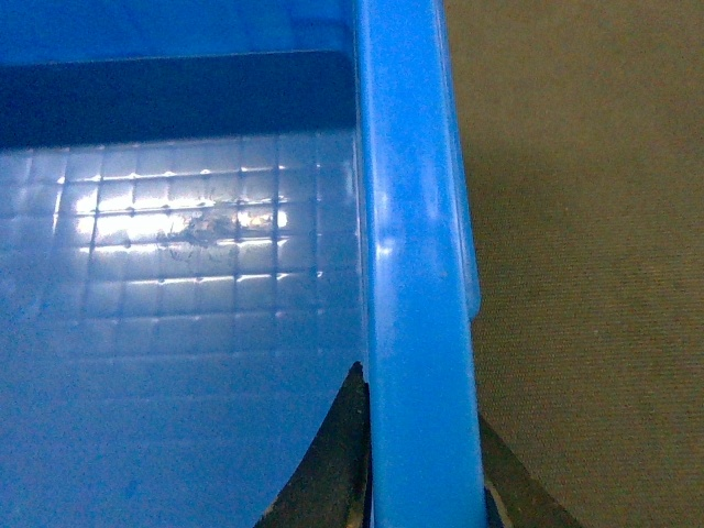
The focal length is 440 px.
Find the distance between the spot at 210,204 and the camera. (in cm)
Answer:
Approximately 24.6 centimeters
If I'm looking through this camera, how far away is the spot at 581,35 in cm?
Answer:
Approximately 35.6 centimeters
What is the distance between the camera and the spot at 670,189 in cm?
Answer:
Approximately 28.6 centimeters
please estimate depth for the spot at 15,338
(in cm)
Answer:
Approximately 22.7 centimeters
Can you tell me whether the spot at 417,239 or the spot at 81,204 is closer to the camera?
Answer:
The spot at 417,239
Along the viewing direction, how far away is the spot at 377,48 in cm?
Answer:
Approximately 7.9 centimeters
